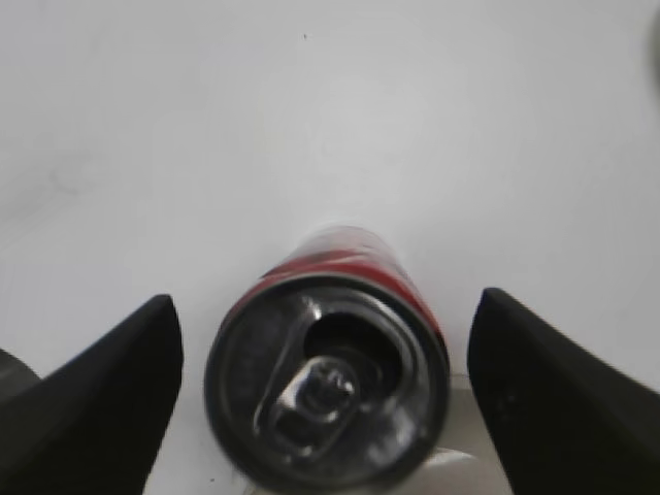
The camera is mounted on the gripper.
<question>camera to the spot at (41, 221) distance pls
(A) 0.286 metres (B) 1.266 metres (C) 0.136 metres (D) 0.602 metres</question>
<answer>A</answer>
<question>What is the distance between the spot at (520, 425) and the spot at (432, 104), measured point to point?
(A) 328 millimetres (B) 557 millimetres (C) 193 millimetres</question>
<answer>C</answer>
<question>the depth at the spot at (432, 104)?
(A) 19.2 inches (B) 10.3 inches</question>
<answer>B</answer>
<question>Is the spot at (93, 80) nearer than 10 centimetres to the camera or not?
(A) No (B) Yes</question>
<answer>A</answer>
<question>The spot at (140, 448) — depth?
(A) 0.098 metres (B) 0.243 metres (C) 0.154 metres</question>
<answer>A</answer>
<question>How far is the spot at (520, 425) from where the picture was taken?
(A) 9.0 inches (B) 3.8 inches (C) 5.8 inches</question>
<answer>B</answer>
